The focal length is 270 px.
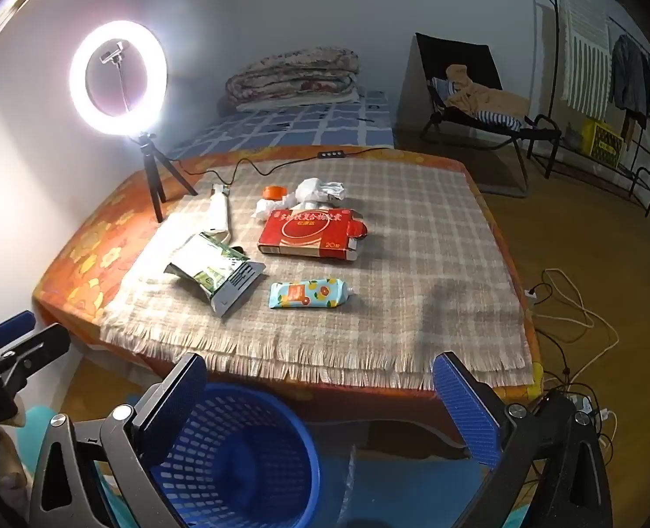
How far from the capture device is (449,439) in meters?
0.345

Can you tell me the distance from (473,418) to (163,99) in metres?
0.588

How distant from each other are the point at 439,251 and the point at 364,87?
1706mm

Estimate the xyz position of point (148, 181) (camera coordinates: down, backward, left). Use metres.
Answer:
(-0.189, -0.488, 0.391)

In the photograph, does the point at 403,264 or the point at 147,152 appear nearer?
the point at 403,264

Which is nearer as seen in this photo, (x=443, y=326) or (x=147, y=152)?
(x=443, y=326)

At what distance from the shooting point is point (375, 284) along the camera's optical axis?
354mm

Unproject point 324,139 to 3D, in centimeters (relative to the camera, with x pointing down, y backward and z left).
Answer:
(-41.1, -82.2, 0.0)

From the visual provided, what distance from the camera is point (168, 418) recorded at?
0.068 metres

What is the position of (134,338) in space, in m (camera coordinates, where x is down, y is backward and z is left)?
(0.109, -0.319, 0.287)

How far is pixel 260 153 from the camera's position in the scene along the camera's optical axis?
0.731 m

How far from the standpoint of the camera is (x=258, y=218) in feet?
1.487

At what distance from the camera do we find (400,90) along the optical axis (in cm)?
155.0

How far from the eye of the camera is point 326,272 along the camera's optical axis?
37.5 centimetres

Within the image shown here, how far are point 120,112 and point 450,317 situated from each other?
68.9 centimetres

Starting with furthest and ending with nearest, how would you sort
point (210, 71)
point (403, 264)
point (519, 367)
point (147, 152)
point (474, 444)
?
point (210, 71) > point (147, 152) > point (403, 264) > point (519, 367) > point (474, 444)

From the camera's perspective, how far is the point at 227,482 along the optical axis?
379 millimetres

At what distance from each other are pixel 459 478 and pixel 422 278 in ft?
1.407

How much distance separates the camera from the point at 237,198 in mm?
541

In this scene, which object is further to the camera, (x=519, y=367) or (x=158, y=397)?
(x=519, y=367)

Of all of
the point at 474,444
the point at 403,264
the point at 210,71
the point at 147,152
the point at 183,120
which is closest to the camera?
the point at 474,444

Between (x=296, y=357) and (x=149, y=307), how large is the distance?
255 mm

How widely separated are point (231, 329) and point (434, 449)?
466 millimetres
